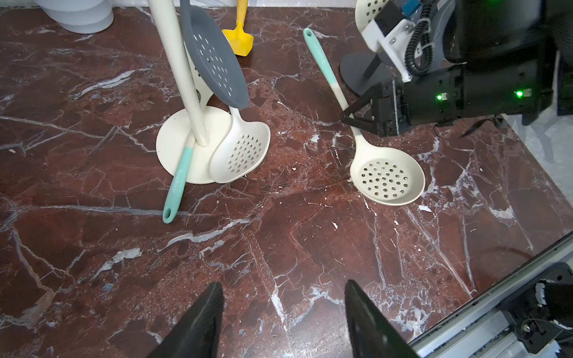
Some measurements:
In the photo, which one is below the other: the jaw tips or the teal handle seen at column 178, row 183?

the jaw tips

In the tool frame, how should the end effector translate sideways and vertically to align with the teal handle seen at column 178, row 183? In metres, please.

left by 0.155 / down by 0.050

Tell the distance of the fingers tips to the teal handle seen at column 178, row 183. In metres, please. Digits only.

0.253

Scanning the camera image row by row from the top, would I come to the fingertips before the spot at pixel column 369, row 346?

yes

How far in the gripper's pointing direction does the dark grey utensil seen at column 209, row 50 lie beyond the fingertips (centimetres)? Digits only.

18.5

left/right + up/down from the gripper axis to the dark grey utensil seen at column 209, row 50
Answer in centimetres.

left by 8.0 / up by 10.5

